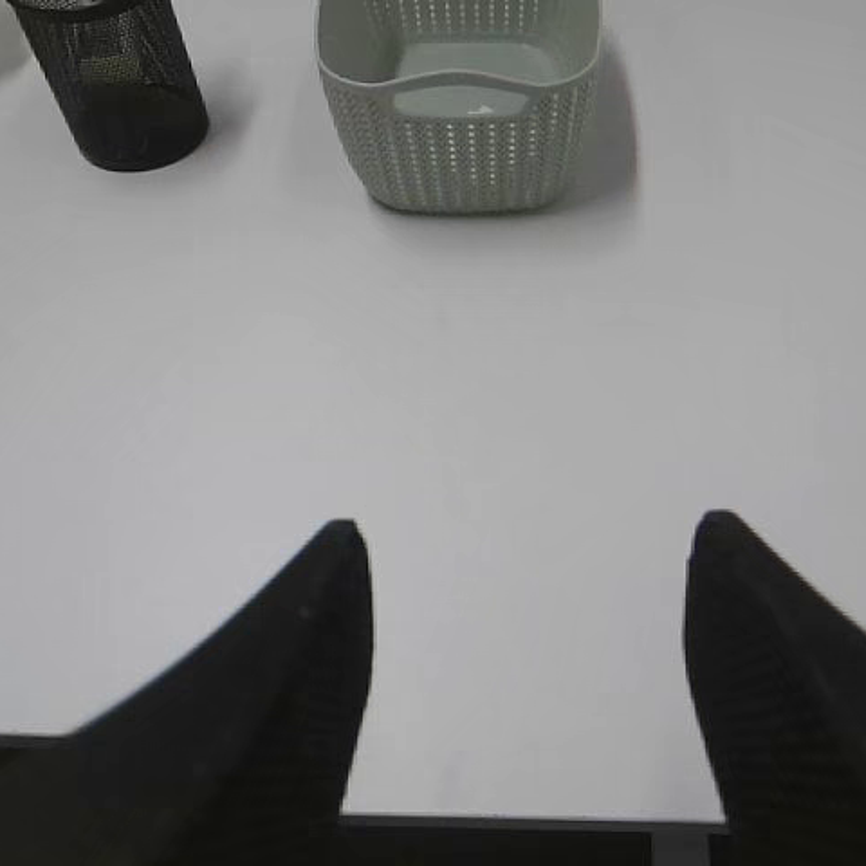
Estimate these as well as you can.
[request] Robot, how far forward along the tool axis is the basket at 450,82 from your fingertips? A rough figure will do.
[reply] That'd be 14 inches.
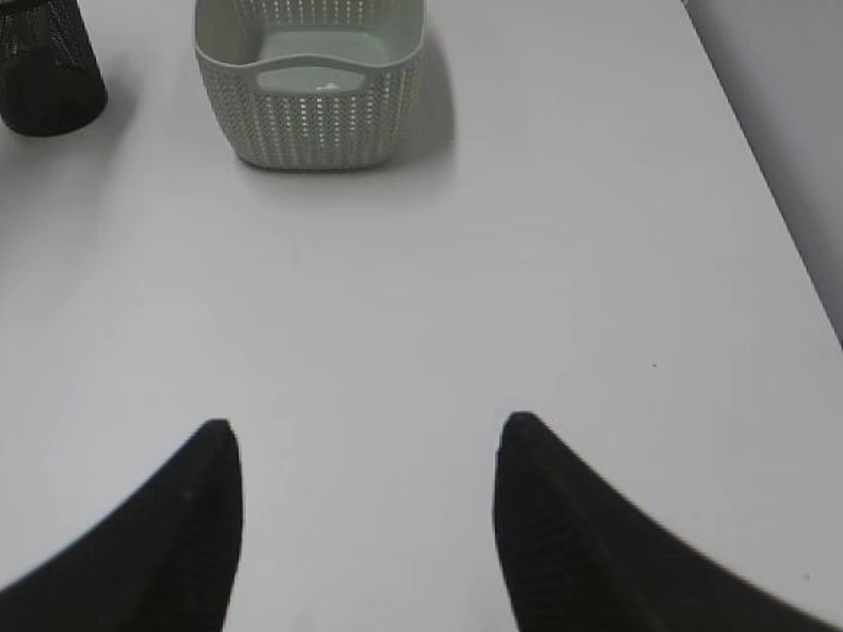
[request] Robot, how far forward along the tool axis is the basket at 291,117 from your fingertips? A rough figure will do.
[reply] That'd be 14 inches.
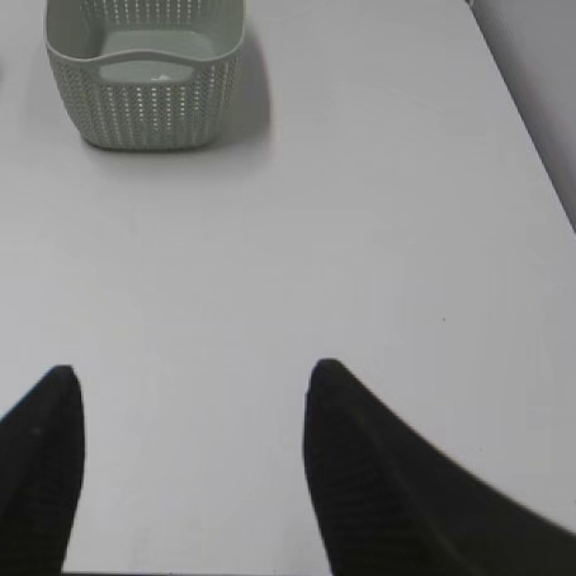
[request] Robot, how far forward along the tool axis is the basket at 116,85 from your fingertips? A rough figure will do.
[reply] That'd be 14 inches.
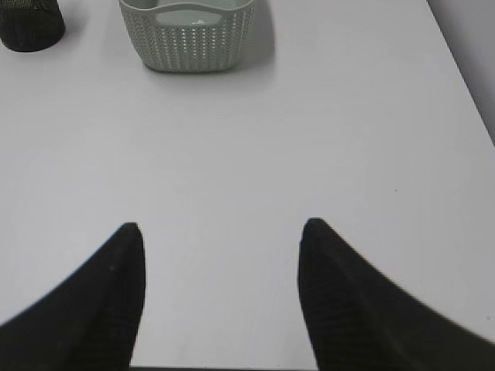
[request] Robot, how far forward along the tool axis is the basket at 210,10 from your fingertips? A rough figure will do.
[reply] That'd be 14 inches.
